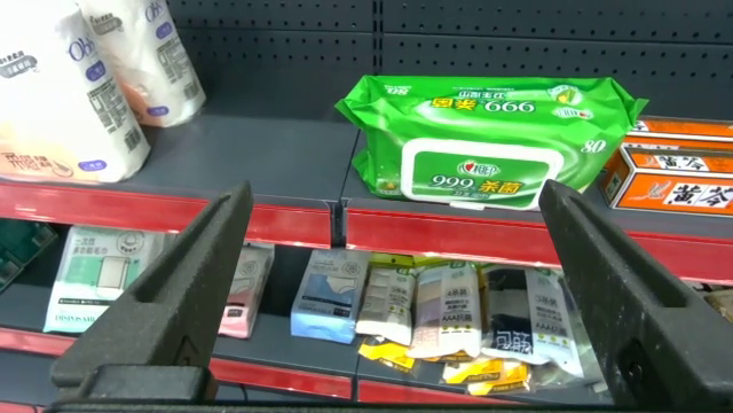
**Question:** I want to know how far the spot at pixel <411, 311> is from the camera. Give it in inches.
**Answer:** Roughly 27.1 inches from the viewpoint.

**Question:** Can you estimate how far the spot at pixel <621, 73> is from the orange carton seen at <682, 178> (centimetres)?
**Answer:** 26.6 centimetres

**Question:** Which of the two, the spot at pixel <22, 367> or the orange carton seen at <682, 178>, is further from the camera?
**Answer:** The spot at pixel <22, 367>, by depth.

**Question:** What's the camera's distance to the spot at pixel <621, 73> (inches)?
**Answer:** The camera is 19.6 inches from the spot at pixel <621, 73>.

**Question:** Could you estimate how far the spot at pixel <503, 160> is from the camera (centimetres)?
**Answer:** Depth: 27.2 centimetres.

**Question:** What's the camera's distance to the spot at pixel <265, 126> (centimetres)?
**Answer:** Approximately 45.1 centimetres.

